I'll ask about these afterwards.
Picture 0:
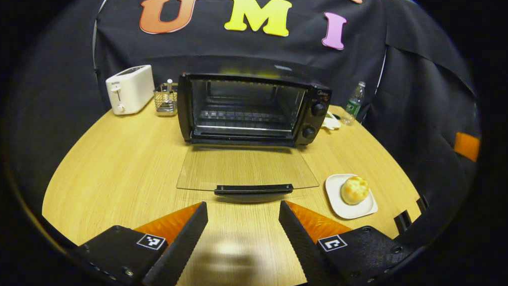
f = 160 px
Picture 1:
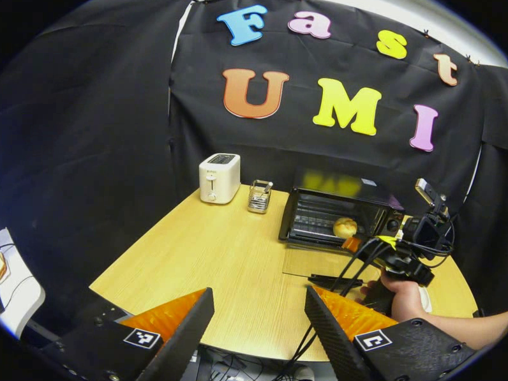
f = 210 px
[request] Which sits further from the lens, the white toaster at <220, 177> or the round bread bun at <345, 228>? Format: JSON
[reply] {"answer": "white toaster"}
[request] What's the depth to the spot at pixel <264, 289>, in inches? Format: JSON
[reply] {"answer_in": 15.0}
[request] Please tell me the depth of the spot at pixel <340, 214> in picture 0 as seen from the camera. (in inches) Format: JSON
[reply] {"answer_in": 9.6}
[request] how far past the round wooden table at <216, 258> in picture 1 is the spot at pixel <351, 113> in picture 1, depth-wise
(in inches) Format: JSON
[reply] {"answer_in": 13.7}
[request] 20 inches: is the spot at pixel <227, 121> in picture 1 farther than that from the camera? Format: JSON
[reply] {"answer": true}
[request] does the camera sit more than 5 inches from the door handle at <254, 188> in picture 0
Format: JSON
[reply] {"answer": true}
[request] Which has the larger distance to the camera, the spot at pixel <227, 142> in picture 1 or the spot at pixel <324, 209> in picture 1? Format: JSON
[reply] {"answer": "spot at pixel <227, 142> in picture 1"}
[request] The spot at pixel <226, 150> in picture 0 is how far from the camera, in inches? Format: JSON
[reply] {"answer_in": 14.4}
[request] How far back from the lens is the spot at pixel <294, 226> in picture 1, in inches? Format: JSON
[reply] {"answer_in": 21.5}
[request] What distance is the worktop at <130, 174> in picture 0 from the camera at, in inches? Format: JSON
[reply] {"answer_in": 9.9}
